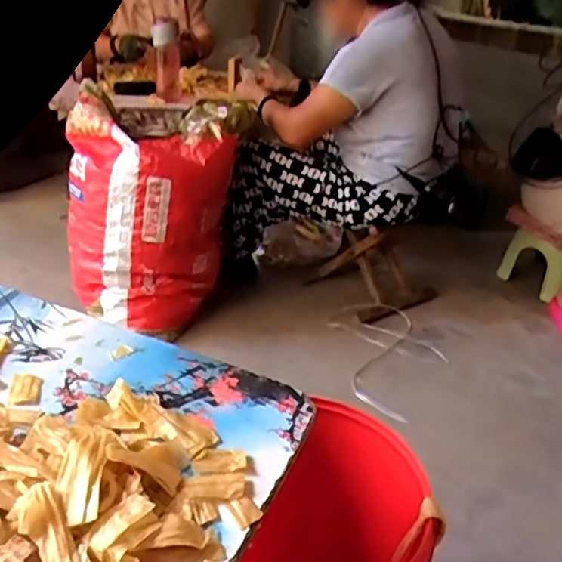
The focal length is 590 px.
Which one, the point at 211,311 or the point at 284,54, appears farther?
the point at 284,54

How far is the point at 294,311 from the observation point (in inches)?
60.71

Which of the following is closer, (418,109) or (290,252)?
(418,109)

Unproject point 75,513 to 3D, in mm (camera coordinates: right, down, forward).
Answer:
(-141, 160, 407)

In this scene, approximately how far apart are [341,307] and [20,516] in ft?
3.864

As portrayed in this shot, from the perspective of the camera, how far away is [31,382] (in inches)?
21.91

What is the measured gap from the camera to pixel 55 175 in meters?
1.900

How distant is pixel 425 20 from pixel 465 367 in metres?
0.768

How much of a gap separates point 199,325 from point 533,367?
82.6 cm

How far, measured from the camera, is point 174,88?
1.484 metres

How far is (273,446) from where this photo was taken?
0.524 m

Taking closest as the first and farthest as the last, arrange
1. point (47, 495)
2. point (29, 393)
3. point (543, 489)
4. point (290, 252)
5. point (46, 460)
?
point (47, 495)
point (46, 460)
point (29, 393)
point (543, 489)
point (290, 252)

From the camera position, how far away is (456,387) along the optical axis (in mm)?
1312

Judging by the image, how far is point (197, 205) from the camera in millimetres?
1269

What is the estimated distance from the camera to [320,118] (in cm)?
130.8

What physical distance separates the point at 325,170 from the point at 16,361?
0.918 metres

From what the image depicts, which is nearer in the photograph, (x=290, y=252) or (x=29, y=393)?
(x=29, y=393)

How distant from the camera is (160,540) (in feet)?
1.345

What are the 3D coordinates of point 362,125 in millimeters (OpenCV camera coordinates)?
(177, -338, 1287)

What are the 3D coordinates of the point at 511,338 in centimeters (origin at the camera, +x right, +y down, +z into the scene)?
(57.1, 14.3, 146.0)

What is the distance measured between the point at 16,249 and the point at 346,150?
3.072 ft

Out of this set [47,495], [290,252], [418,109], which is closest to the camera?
[47,495]

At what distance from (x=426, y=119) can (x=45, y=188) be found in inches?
47.96
